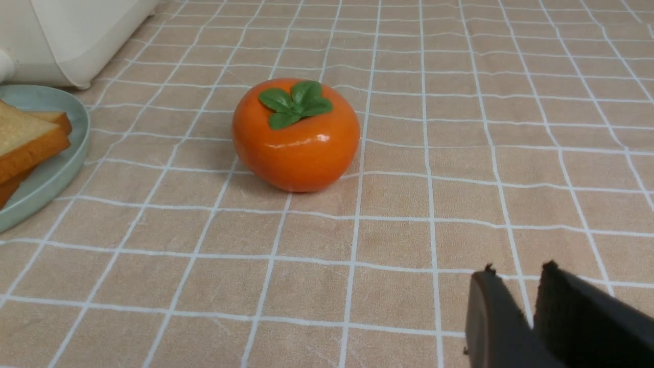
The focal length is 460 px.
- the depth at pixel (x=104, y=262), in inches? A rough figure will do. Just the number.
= 11
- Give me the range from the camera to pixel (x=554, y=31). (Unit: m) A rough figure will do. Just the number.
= 0.51
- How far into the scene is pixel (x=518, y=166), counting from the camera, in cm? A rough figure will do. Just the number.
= 34
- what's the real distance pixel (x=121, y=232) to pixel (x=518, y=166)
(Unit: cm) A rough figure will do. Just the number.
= 28
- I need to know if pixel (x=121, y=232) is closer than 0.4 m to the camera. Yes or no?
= Yes.
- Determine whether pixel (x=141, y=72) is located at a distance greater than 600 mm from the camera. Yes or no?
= No.
